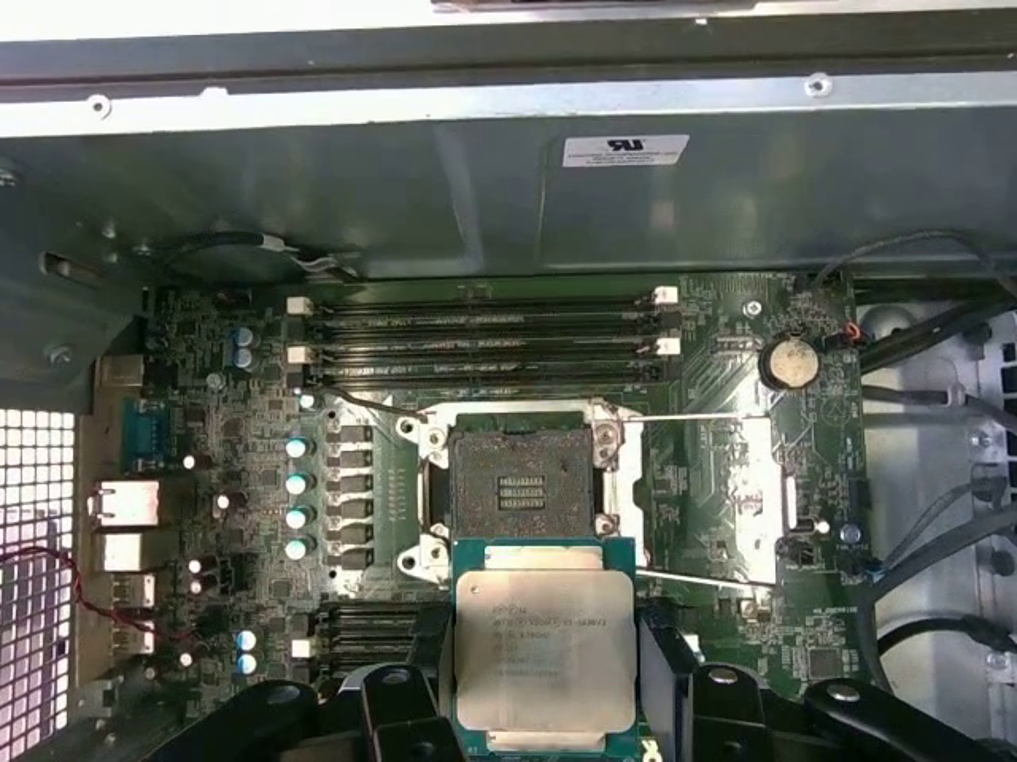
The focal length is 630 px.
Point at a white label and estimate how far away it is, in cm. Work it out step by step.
Position in the image: (626, 150)
Opposite edges: (564, 152), (682, 149)
Size in pixels = sqrt((682 - 564)^2 + (152 - 149)^2) = 118 px
True size: about 3.0 cm
Depth = focal length * true size / size in pixels = 630 * 3.0 / 118 = 16.0 cm
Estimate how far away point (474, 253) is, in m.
0.242
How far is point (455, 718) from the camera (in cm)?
15.2
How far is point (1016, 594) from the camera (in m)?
0.261
